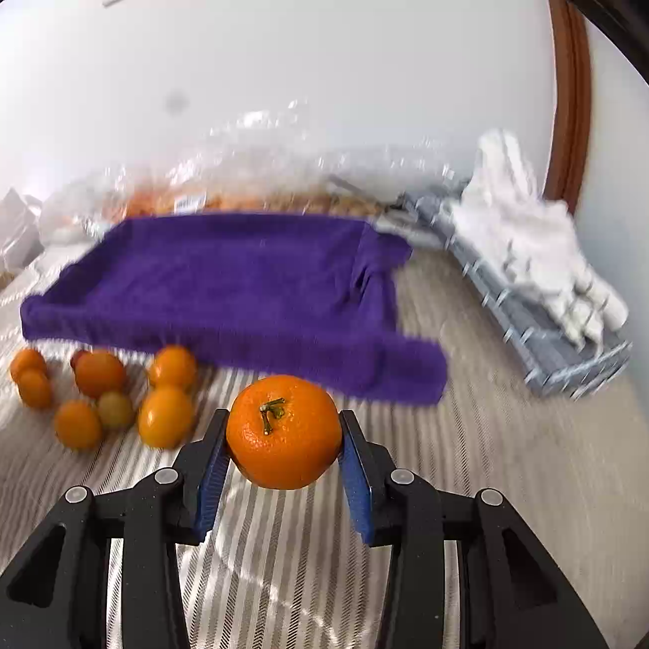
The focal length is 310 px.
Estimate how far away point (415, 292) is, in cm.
28.4
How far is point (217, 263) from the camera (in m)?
0.324
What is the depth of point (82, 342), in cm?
24.7
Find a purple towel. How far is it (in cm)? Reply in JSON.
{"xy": [276, 294], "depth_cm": 27.6}
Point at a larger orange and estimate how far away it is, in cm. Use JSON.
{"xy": [282, 431], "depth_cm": 9.5}
